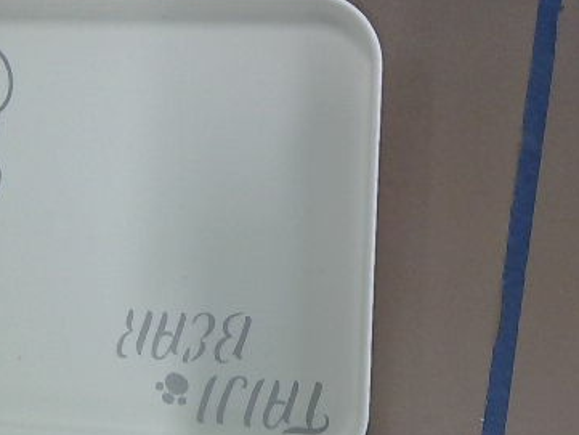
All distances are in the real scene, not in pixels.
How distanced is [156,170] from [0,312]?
106 millimetres

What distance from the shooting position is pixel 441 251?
0.34m

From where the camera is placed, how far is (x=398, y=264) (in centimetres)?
34.1

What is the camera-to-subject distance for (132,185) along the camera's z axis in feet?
1.20

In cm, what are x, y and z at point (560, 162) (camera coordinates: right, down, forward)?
(12.2, -2.5, 32.6)

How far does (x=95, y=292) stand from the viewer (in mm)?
370

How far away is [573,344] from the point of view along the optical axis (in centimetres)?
32.7

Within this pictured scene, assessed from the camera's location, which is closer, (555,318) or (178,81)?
(555,318)

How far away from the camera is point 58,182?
0.37 metres

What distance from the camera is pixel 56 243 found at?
373 mm

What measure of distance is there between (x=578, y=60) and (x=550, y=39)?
0.051ft

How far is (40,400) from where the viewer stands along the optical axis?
1.237ft

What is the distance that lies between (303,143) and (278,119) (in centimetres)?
1.7

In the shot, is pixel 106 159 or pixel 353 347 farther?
pixel 106 159

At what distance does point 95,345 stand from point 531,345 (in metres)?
0.21

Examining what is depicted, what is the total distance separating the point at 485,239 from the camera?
0.33 m

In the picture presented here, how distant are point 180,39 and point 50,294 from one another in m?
0.14

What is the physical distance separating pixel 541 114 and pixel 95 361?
242mm

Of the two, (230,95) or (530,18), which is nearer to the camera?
(530,18)

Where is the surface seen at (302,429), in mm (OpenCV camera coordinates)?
(6, 100, 351)

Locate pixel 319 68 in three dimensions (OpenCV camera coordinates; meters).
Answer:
(0.014, -0.069, 0.344)
